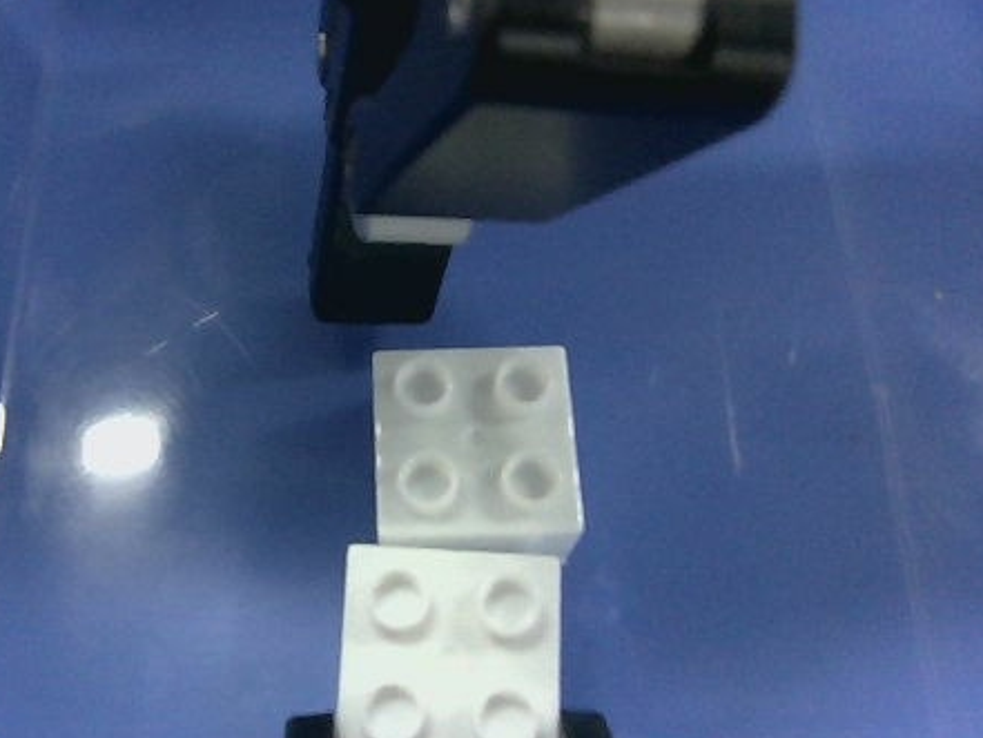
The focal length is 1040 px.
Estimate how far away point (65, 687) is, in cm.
17.1
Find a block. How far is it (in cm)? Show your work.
Location: (449, 667)
Edges: (342, 656), (558, 669)
Size in the image = √((558 - 342)² + (669 - 656)²) = 216 px
Real size ≈ 3.1 cm
Depth = focal length · real size / size in the image = 1040 · 3.1 / 216 = 14.9 cm
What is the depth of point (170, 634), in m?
0.174
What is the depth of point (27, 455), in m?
0.186
